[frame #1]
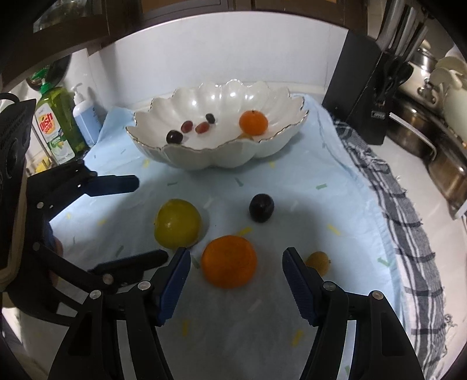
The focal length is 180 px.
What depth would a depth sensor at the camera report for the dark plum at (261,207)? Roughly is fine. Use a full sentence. The distance between the lens and the dark plum at (261,207) is 7 inches.
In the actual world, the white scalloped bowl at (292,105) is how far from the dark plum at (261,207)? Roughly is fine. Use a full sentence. The estimated distance from the dark plum at (261,207) to the white scalloped bowl at (292,105) is 8 inches.
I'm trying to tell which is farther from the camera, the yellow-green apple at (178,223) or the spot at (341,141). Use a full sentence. Comparing the spot at (341,141) and the yellow-green apple at (178,223), the more distant object is the spot at (341,141).
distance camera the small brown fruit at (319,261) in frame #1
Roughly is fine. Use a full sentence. By my estimate, the small brown fruit at (319,261) in frame #1 is 5 inches from the camera.
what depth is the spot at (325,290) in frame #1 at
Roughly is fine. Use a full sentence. The spot at (325,290) in frame #1 sits 3 inches from the camera.
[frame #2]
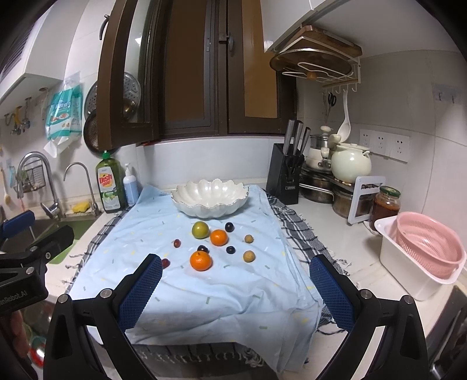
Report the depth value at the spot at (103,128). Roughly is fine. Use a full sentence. The z-distance from the camera to the spot at (103,128) is 15 inches.
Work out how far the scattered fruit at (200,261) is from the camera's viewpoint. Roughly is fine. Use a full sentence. The distance between the lens and the scattered fruit at (200,261) is 14 inches.
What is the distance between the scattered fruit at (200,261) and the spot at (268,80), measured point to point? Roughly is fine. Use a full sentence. The scattered fruit at (200,261) and the spot at (268,80) sit about 34 inches from each other.
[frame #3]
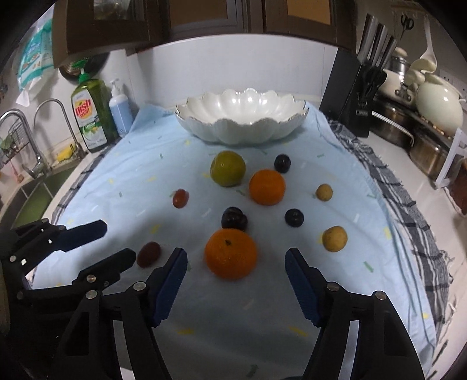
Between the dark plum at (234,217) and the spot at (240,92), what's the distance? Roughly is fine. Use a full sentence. distance from the dark plum at (234,217) to the spot at (240,92) is roughly 17 inches
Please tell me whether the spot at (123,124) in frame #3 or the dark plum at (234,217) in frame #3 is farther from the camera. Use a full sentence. Between the spot at (123,124) in frame #3 and the dark plum at (234,217) in frame #3, the object deeper in the scene is the spot at (123,124) in frame #3.
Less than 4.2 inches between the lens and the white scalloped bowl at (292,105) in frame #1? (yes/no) No.
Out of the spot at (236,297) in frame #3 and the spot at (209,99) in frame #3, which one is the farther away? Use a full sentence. Ranking the spot at (236,297) in frame #3 and the spot at (209,99) in frame #3 by depth, the farther comes out as the spot at (209,99) in frame #3.
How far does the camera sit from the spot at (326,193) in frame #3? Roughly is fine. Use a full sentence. The distance from the camera to the spot at (326,193) in frame #3 is 8 inches.
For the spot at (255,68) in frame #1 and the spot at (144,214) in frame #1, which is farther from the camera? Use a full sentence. Given the spot at (255,68) in frame #1 and the spot at (144,214) in frame #1, the farther one from the lens is the spot at (255,68) in frame #1.
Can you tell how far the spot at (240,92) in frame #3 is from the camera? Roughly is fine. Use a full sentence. The estimated depth of the spot at (240,92) in frame #3 from the camera is 18 inches.
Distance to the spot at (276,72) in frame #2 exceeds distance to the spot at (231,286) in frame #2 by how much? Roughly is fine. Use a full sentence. The difference in camera distance, the spot at (276,72) in frame #2 minus the spot at (231,286) in frame #2, is 16 inches.
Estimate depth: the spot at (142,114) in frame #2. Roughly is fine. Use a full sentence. The camera is separated from the spot at (142,114) in frame #2 by 24 inches.
